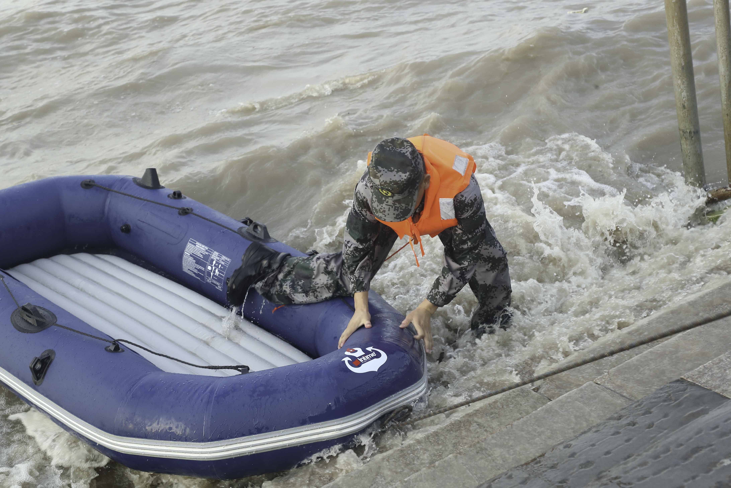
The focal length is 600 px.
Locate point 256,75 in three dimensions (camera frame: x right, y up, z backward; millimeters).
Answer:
(-1350, 2075, -7391)

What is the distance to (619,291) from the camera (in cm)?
325

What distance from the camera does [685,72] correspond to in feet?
12.1

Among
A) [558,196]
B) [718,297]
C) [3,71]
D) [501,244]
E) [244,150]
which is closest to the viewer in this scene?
[718,297]

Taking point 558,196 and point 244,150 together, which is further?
point 244,150

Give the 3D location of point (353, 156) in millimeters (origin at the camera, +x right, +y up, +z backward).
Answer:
(-110, 815, -5590)

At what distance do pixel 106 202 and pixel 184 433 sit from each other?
6.42 ft

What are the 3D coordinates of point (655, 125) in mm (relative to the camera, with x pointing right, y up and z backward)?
(2562, 1049, -5289)

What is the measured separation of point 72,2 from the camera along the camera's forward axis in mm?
10102

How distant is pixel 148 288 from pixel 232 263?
1.87 ft

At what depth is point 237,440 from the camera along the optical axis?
7.47 ft

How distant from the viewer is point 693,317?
2.46 meters

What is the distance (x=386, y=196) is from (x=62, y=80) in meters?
7.09

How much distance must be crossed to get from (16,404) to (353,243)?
2.01m

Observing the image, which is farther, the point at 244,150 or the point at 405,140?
the point at 244,150

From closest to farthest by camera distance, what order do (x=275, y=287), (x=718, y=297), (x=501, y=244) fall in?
(x=718, y=297)
(x=275, y=287)
(x=501, y=244)

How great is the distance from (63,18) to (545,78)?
756 cm

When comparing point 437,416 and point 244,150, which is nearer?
point 437,416

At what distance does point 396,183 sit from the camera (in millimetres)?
2070

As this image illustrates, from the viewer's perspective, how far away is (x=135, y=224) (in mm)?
3564

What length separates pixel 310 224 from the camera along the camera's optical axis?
4832 mm

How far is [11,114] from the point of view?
22.7ft

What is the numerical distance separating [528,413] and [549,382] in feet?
0.72
